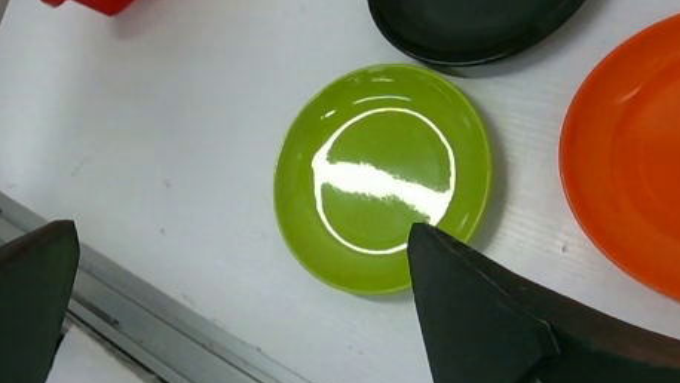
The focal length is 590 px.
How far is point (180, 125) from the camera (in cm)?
51.0
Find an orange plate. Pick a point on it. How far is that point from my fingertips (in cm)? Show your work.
Where the fingertips would meet: pixel (239, 235), depth ≈ 14.9 cm
Orange plate: pixel (643, 128), depth ≈ 30.3 cm
Forward = object depth - fingertip depth = 30.3 - 14.9 = 15.4 cm
Right of the fingertips ≈ 20.6 cm
Down from the fingertips ≈ -3.6 cm
Total distance = √(forward² + right² + down²) = √(15.4² + 20.6² + (-3.6)²) = 26.0 cm
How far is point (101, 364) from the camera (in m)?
0.482
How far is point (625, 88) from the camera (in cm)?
30.8
